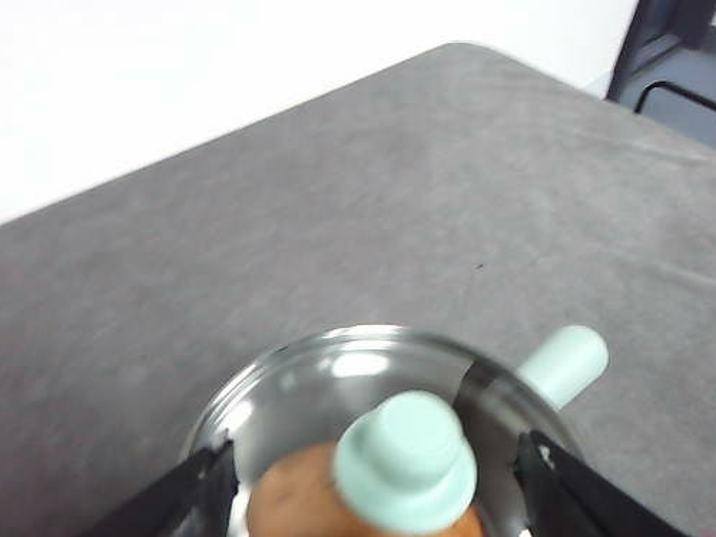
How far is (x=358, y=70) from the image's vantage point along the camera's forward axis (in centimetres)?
76.0

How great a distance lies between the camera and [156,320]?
471mm

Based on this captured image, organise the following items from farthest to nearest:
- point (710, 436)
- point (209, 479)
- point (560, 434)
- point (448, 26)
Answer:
1. point (448, 26)
2. point (710, 436)
3. point (560, 434)
4. point (209, 479)

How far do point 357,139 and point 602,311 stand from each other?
0.298m

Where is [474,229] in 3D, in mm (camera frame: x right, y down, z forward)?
(105, -35, 584)

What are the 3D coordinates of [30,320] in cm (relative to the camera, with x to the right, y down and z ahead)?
(-22.6, 3.6, 46.0)

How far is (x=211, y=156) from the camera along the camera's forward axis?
0.624 meters

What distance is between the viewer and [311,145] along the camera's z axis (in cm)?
65.5

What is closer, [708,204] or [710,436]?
[710,436]

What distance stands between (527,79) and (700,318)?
39.7 centimetres

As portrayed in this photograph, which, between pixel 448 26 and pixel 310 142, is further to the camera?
pixel 448 26

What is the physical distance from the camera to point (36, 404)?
16.15 inches

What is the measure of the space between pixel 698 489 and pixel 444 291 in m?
0.225

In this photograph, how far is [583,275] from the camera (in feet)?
1.816

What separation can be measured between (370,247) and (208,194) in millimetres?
152

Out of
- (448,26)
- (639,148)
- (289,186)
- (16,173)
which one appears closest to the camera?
(16,173)

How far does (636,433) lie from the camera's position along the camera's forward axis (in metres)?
0.440

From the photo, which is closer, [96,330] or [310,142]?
[96,330]

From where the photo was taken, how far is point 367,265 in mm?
535

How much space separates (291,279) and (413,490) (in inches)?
12.60

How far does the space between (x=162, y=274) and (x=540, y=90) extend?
0.514 m

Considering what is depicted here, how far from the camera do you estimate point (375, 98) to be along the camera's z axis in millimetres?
737

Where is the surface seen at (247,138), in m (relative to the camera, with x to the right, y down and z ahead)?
(-0.109, -0.128, 0.653)
